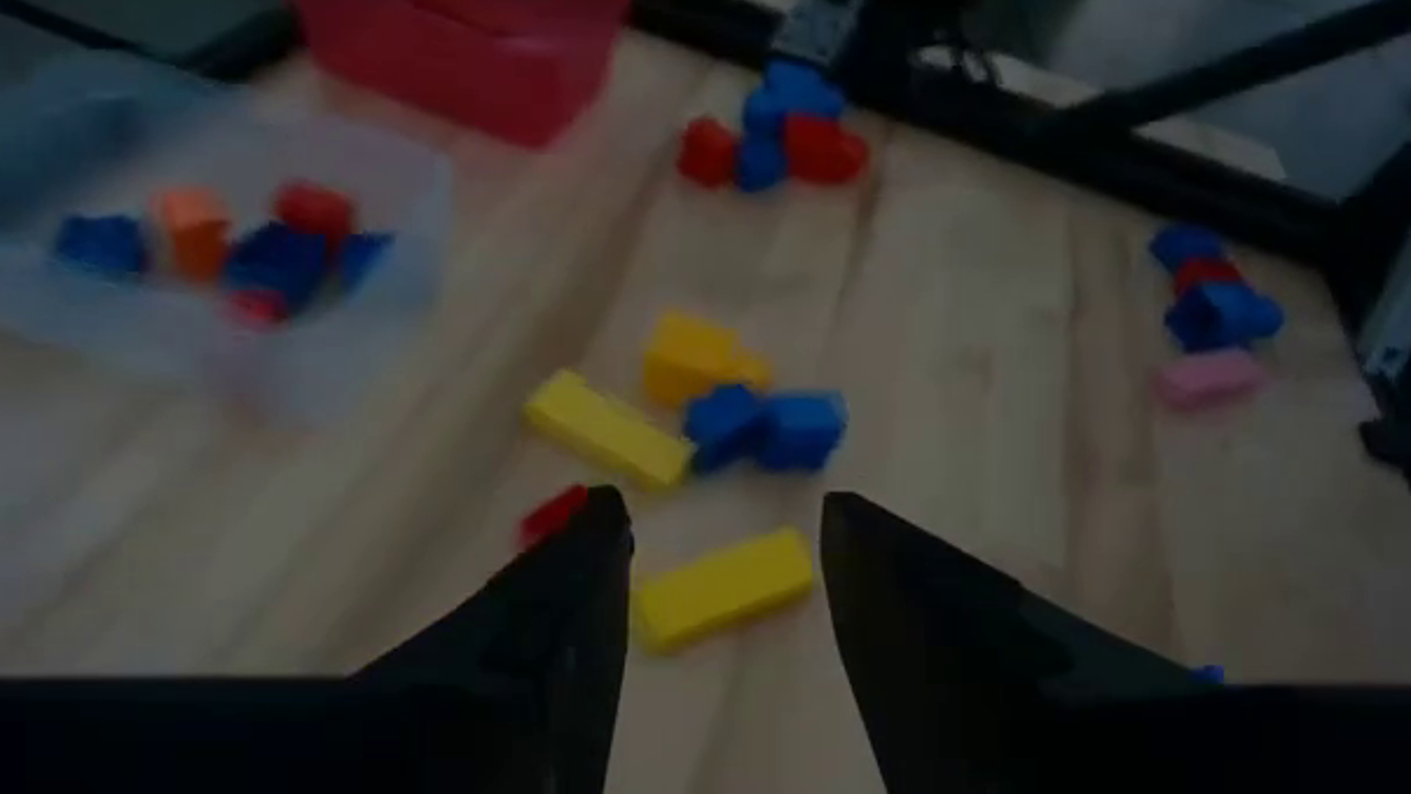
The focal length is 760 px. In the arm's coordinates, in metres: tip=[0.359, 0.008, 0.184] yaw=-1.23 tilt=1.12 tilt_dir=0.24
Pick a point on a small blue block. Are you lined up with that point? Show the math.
Small blue block: at (104, 244)
Where the gripper would land if it went straight down: below the image
Gap right in the image ≈ -0.236 m
Gap up in the image ≈ 0.216 m
Image right, in the arm's axes = (cos(yaw), sin(yaw)) = (cos(-1.23), sin(-1.23)) = (0.334, -0.942)
Image up, in the arm's axes = (-sin(yaw), cos(yaw)) = (0.942, 0.334)
Move = gap right * image right + gap up * image up = -0.236 * (0.334, -0.942) + 0.216 * (0.942, 0.334) = (0.125, 0.294) m
New position = tip + move = (0.359, 0.008) + (0.125, 0.294) = (0.484, 0.302) m
Length of the move = sqrt(0.125^2 + 0.294^2) = 0.319 m
Lined up (within 0.02 m)? 0.319 >= 0.02, so no
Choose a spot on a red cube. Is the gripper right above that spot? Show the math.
Red cube: at (705, 158)
Where the gripper would land if it went straight down: below the image
Gap right in the image ≈ 0.039 m
Gap up in the image ≈ 0.368 m
Image right, in the arm's axes = (cos(yaw), sin(yaw)) = (cos(-1.23), sin(-1.23)) = (0.334, -0.942)
Image up, in the arm's axes = (-sin(yaw), cos(yaw)) = (0.942, 0.334)
Move = gap right * image right + gap up * image up = 0.039 * (0.334, -0.942) + 0.368 * (0.942, 0.334) = (0.360, 0.086) m
New position = tip + move = (0.359, 0.008) + (0.360, 0.086) = (0.719, 0.094) m
Length of the move = sqrt(0.360^2 + 0.086^2) = 0.370 m
Lined up (within 0.02 m)? 0.370 >= 0.02, so no
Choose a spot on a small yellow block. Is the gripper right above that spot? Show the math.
Small yellow block: at (696, 359)
Where the gripper would land if it went straight down: below the image
Gap right in the image ≈ 0.029 m
Gap up in the image ≈ 0.187 m
Image right, in the arm's axes = (cos(yaw), sin(yaw)) = (cos(-1.23), sin(-1.23)) = (0.334, -0.942)
Image up, in the arm's axes = (-sin(yaw), cos(yaw)) = (0.942, 0.334)
Move = gap right * image right + gap up * image up = 0.029 * (0.334, -0.942) + 0.187 * (0.942, 0.334) = (0.186, 0.035) m
New position = tip + move = (0.359, 0.008) + (0.186, 0.035) = (0.545, 0.043) m
Length of the move = sqrt(0.186^2 + 0.035^2) = 0.189 m
Lined up (within 0.02 m)? 0.189 >= 0.02, so no
